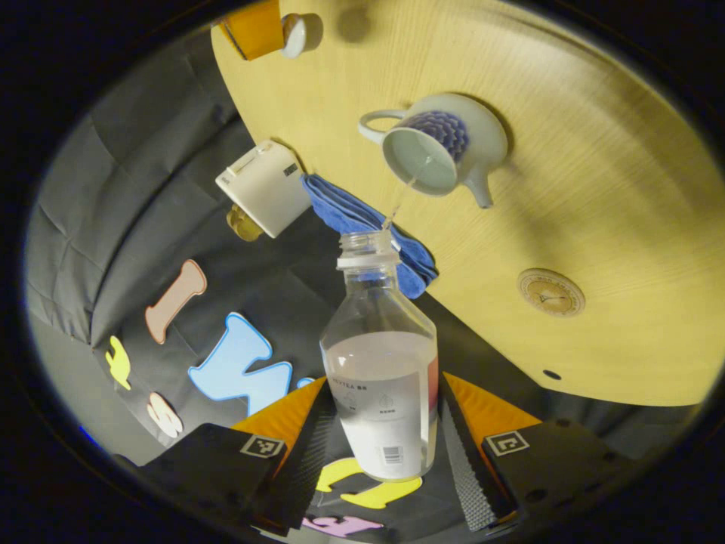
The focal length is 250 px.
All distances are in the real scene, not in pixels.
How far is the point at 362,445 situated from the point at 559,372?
1.866 feet

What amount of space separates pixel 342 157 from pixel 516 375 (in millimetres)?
748

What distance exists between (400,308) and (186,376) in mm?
765

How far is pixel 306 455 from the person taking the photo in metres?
0.064

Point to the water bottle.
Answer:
[384, 377]

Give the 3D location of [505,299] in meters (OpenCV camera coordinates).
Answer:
(0.240, 0.052, 0.352)

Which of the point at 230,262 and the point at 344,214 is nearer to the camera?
the point at 344,214

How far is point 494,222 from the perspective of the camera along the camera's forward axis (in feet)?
0.793

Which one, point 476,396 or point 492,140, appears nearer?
point 476,396

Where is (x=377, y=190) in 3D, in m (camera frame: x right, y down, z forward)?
(0.024, -0.152, 0.372)

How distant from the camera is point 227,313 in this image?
1.861 ft

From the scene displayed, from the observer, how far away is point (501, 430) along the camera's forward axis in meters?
0.063

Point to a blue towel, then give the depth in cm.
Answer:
(363, 219), 44.8 cm

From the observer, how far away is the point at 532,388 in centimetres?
51.2

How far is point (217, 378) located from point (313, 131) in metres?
0.699

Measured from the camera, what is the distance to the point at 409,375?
3.75 inches

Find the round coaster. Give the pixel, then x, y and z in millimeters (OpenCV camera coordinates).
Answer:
(550, 291), at (244, 27, 243)

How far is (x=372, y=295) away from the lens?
0.367 ft

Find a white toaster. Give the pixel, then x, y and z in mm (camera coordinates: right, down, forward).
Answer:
[263, 188], at (-211, -201, 454)

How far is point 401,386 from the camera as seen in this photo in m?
0.094

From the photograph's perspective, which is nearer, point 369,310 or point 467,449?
point 467,449

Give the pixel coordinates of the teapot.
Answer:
(436, 151)
